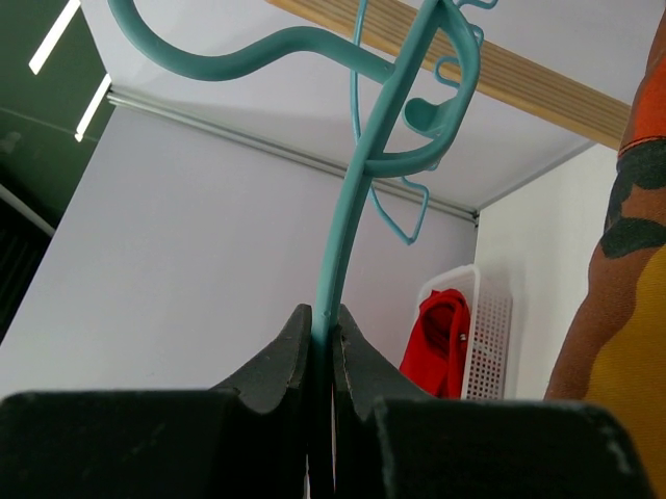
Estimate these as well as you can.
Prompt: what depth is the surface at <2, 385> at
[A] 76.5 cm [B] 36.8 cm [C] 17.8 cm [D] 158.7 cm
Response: [A]

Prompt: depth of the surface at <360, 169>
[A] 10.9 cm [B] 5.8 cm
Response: [A]

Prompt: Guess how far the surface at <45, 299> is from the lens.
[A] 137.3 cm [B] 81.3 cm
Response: [B]

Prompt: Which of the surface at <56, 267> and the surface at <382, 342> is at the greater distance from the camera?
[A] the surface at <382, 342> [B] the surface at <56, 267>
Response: [A]

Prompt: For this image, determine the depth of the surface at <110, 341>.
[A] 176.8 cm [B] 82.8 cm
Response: [B]

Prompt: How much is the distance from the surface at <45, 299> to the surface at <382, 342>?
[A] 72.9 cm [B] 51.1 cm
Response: [A]

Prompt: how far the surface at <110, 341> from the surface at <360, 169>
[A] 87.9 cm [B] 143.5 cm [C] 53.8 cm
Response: [A]

